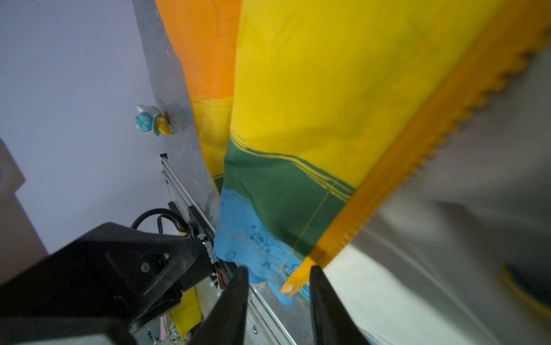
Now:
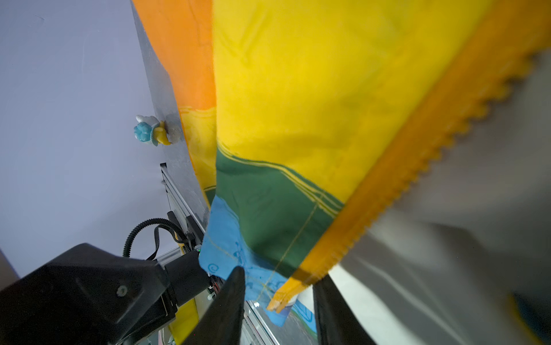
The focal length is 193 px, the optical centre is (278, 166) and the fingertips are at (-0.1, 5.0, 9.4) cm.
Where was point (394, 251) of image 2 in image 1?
[398, 228]
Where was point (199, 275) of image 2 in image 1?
[202, 263]
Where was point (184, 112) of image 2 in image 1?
[197, 101]
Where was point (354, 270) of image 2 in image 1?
[362, 248]
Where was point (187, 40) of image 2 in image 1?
[206, 32]
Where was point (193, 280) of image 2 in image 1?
[196, 268]
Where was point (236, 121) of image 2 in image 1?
[255, 113]
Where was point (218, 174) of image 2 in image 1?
[226, 166]
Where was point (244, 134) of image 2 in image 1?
[263, 125]
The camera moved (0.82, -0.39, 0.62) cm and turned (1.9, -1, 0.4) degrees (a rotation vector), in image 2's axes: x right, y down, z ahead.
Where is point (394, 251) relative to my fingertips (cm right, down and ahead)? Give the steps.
Match in image 1: (398, 228)
Lens distortion: small
Without the rotation = (398, 228) rotated by (-1.9, 1, -0.4) degrees = (405, 235)
Parallax in y = 235 - 251 = -16 px
Pixels from centre = 235 - 166 = 69 px
Depth = (focal length · move down - pixels from centre · move ahead) / parallax = (193 · (-0.39) - 69 · 0.62) / (-16) = (-75.27 - 42.78) / (-16) = -118.05 / (-16) = 7.4 cm
Right of the camera ≈ 4.4 cm
Down from the camera ≈ 3.1 cm
From the fingertips = (right, down, depth) - fingertips = (4.4, 3.1, 7.4) - (-0.1, 5.0, 9.4) = (4.5, -1.9, -2.0) cm
If I closed now, would that point be between the fingertips? no
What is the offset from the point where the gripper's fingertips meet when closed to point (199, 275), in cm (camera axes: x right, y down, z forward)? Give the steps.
Match in image 1: (202, 263)
Lens distortion: small
Without the rotation = (202, 263) rotated by (-1.9, 1, -0.4) degrees = (205, 271)
Parallax in x = 205 - 199 = 6 px, too small to triangulate
Depth ≈ 29.7 cm
Right of the camera ≈ -12.1 cm
Down from the camera ≈ 15.7 cm
From the fingertips = (right, down, depth) - fingertips = (-12.1, 15.7, 29.7) - (-0.1, 5.0, 9.4) = (-12.0, 10.7, 20.3) cm
If I closed now, would that point be between the fingertips? no
